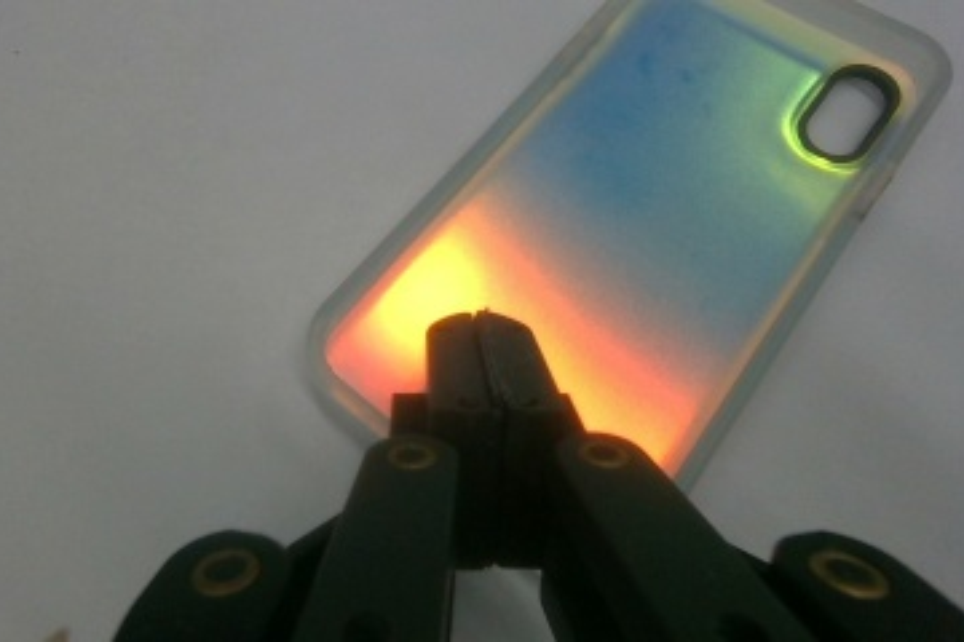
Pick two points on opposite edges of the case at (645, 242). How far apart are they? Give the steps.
Physical size ≈ 8.0 cm
Endpoints: (483, 138), (787, 334)
Size in pixels = √((787 - 483)² + (334 - 138)²) = 362 px
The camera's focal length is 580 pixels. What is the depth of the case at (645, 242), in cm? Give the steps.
Distance from the camera = focal length × physical size / size in pixels = 580 × 8.0 / 362 = 12.8 cm
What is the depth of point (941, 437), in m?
0.12
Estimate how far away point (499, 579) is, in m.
0.11
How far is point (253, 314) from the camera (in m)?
0.13
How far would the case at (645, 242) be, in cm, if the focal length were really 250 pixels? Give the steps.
Distance from the camera = focal length × physical size / size in pixels = 250 × 8.0 / 362 = 5.5 cm
